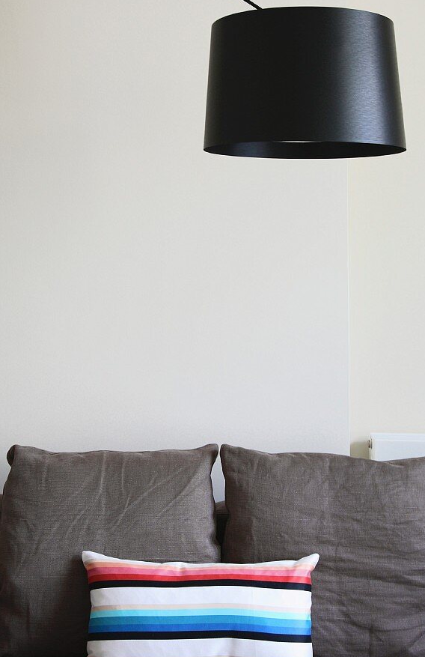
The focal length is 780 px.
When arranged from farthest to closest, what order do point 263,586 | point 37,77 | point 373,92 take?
point 37,77 > point 263,586 > point 373,92

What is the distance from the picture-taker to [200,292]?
8.76 ft

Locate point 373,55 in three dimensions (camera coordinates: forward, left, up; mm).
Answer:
(1505, -311, 526)

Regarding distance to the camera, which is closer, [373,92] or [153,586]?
[373,92]

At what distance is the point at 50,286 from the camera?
266 cm

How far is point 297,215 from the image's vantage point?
2.67 m

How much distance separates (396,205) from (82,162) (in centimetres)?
111

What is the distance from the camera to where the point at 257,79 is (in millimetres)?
1486

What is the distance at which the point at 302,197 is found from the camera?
8.74 feet

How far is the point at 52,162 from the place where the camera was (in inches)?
104

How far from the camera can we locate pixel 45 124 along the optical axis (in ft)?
8.66

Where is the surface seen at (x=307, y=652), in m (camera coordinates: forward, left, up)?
(2.01, -0.24, -0.83)

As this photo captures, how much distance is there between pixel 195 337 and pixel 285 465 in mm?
604

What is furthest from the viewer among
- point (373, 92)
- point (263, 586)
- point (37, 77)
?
point (37, 77)

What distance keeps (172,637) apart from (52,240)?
134 centimetres

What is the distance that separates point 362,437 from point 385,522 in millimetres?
634

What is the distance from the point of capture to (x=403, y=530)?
86.4 inches

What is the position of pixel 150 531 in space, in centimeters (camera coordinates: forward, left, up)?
(220, 17, -57)

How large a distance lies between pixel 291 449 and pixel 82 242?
1.00m

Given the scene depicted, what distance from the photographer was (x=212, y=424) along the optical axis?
8.82ft

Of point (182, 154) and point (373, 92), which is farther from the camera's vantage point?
point (182, 154)

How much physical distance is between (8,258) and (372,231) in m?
1.28

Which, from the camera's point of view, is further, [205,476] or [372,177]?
[372,177]
